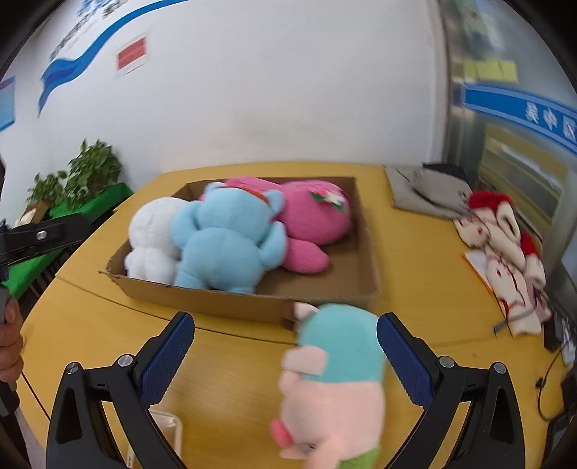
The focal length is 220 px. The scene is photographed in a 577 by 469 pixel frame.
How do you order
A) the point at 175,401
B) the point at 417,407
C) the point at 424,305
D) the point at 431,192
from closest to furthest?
the point at 417,407 → the point at 175,401 → the point at 424,305 → the point at 431,192

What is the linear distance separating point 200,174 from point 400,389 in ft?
3.275

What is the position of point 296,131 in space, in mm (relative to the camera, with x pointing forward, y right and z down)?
(820, 47, -481)

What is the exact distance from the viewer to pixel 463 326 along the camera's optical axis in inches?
9.82

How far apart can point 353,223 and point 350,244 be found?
0.062m

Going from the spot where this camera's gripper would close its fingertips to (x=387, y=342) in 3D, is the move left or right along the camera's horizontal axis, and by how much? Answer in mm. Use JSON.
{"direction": "right", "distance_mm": 50}

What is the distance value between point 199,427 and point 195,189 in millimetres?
552

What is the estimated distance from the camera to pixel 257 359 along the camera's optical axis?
263mm

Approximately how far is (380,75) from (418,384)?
3.127ft

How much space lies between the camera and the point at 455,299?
29.2cm

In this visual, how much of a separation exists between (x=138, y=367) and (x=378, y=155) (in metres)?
0.984

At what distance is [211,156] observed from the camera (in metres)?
0.940

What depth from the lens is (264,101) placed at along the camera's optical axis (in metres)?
0.754

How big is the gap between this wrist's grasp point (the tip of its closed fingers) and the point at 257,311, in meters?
0.162

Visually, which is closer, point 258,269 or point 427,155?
point 258,269

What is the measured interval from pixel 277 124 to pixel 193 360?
0.870m

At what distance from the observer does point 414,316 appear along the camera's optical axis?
11.24 inches

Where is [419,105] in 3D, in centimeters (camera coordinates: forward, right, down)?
(63.3, 54.9, -58.1)

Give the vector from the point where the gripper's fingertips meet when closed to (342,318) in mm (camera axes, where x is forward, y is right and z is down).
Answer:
(71, 54, 30)

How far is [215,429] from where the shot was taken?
18.6 centimetres

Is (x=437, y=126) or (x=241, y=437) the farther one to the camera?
(x=437, y=126)

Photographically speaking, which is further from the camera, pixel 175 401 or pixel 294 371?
pixel 175 401

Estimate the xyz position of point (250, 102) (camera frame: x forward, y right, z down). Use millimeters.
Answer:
(761, -143, -602)

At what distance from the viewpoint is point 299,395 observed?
0.157 meters

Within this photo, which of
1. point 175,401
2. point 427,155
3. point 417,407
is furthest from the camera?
point 427,155

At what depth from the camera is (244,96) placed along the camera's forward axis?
74.5cm

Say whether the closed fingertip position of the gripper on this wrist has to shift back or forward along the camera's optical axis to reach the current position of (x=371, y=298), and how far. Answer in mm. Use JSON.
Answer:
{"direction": "forward", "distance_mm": 103}
